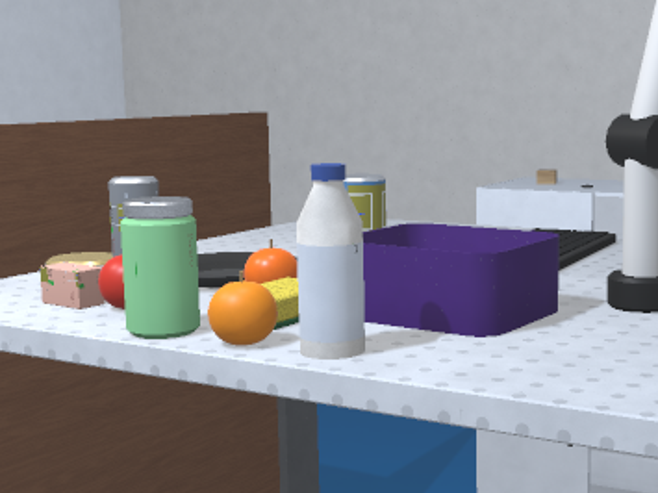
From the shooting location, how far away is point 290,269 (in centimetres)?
119.5

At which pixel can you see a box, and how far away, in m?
(71,286), 1.195 m

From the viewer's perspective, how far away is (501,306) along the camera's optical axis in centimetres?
101.4

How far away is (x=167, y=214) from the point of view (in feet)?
3.37

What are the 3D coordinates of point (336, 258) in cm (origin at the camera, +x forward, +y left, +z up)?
(93.5, -0.6, -1.0)

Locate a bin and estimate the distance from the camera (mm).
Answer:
(458, 278), 1015 mm

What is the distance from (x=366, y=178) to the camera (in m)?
1.32

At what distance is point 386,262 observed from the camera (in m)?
1.06

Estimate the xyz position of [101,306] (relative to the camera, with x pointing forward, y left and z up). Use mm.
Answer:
(1204, 244, -65)

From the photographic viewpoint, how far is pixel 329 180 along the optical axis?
93.9 cm

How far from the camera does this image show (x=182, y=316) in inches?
41.04

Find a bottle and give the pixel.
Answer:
(330, 269)

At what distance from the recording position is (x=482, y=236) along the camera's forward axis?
46.25 inches

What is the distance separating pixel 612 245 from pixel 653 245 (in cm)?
45.2
